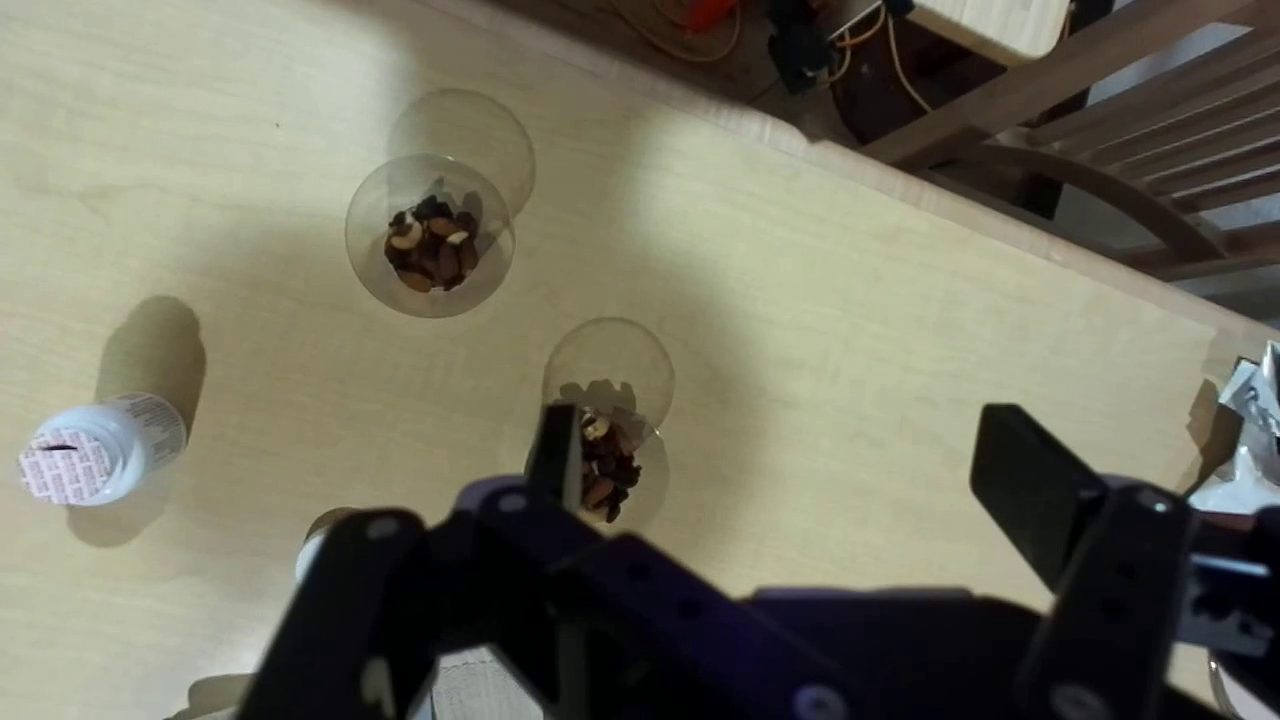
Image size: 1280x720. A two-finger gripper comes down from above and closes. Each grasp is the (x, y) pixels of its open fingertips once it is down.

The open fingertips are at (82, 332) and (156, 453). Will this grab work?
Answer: No

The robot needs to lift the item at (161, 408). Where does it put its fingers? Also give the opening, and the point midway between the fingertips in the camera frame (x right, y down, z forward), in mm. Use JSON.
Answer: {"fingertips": [[74, 386], [135, 511]], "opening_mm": 71, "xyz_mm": [-277, 45, 377]}

